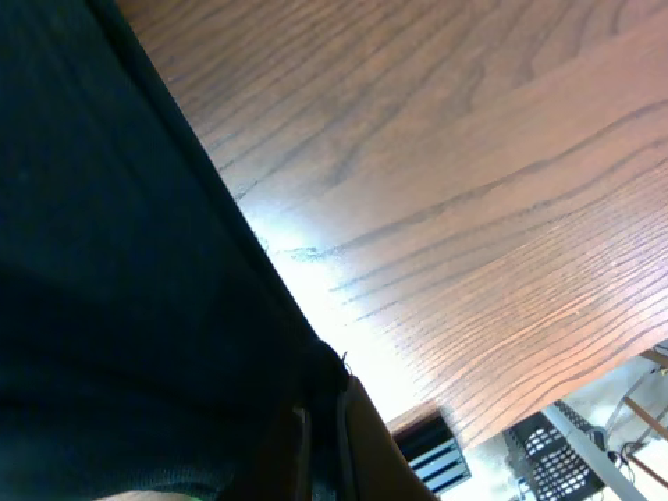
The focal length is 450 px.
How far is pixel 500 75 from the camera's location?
0.228m

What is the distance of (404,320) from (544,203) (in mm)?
110

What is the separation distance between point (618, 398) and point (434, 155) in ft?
7.300

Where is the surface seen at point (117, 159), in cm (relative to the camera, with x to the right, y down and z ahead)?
(-9.2, -3.9, 18.8)

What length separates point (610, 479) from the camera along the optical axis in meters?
1.307

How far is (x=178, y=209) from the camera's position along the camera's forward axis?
0.662ft

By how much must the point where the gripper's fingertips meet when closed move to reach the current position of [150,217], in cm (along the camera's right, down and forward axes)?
(-7.9, -4.9, 10.5)

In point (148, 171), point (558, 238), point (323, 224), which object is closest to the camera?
point (148, 171)

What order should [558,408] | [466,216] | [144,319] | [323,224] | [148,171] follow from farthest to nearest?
[558,408]
[466,216]
[323,224]
[144,319]
[148,171]

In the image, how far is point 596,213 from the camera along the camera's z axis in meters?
0.292

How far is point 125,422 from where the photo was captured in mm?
223

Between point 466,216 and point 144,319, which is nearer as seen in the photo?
point 144,319

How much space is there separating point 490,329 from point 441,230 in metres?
0.094

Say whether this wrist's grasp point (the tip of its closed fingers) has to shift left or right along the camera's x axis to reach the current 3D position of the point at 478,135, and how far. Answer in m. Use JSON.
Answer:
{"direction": "right", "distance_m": 0.079}

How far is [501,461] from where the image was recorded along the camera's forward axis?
160.0cm

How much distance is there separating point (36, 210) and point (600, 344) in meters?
0.388

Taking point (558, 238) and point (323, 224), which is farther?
point (558, 238)

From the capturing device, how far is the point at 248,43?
18.7cm

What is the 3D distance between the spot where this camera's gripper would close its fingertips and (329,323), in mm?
172

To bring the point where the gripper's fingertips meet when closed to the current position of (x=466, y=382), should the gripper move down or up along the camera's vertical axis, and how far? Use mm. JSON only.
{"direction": "down", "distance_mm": 61}

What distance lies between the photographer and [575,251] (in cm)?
30.2

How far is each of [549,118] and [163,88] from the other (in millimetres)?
199

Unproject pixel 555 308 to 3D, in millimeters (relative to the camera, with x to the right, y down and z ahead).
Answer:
(156, 41, 322)

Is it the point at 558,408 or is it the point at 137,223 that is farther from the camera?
the point at 558,408

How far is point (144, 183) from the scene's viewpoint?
194 millimetres

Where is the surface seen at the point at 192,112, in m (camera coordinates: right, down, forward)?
(-0.061, -0.060, 0.192)

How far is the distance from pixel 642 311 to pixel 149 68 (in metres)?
0.379
